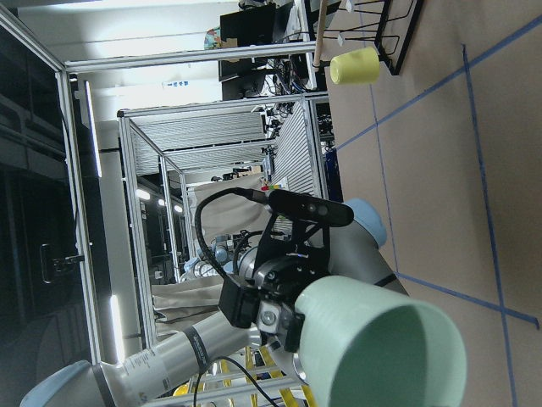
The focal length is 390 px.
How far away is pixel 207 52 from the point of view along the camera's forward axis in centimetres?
137.1

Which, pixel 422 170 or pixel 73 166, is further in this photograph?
pixel 73 166

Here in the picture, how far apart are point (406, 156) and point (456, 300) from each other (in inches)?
13.04

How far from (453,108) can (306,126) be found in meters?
1.416

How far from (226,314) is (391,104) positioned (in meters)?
0.747

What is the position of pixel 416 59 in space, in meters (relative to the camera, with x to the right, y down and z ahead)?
(0.293, -0.290, 0.796)

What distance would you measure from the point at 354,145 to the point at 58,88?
1005 mm

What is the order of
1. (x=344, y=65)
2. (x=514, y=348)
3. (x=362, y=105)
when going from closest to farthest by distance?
(x=514, y=348)
(x=344, y=65)
(x=362, y=105)

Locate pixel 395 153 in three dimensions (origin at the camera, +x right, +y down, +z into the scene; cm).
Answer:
(30.1, -11.9, 95.1)

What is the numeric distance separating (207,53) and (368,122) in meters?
0.640

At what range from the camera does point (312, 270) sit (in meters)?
0.384

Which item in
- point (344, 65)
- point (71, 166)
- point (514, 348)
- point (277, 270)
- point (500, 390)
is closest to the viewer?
point (277, 270)

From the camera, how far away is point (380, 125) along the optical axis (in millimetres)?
1019

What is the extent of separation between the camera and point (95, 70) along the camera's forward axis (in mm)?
1341

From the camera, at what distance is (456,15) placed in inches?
25.59

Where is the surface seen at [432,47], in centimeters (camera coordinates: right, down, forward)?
(30.1, -29.1, 73.4)

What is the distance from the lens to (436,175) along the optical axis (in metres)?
0.784

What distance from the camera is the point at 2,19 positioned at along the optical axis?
1.032 meters

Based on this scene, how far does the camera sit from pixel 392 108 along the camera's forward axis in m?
0.938

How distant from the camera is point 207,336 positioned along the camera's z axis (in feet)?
1.682

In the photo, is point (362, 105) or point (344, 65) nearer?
point (344, 65)

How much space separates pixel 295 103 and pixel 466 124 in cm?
159.9

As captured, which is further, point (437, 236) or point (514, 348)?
point (437, 236)
